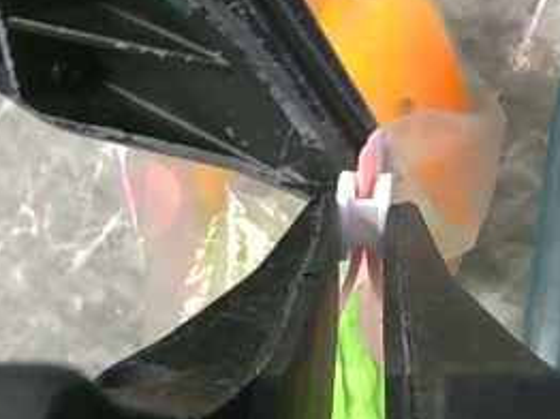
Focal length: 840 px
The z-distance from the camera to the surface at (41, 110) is 19 centimeters.
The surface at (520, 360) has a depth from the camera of 8 centimeters.
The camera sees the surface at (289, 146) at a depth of 16 centimeters.
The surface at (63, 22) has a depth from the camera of 17 centimeters.
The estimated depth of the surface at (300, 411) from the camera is 7 centimeters.
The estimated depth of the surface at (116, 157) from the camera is 50 centimeters.
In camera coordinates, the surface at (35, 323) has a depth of 53 centimeters.
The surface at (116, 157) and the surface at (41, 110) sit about 32 centimeters from each other.
